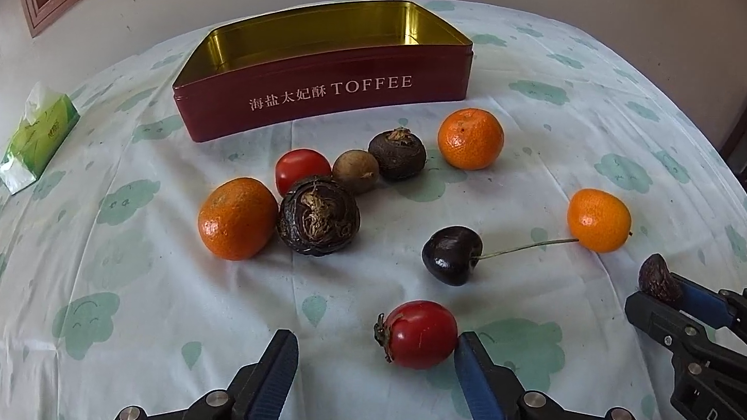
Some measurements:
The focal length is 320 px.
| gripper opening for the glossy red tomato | 0.029 m |
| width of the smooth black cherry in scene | 0.024 m |
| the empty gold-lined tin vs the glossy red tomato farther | the empty gold-lined tin |
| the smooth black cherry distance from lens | 0.134 m |
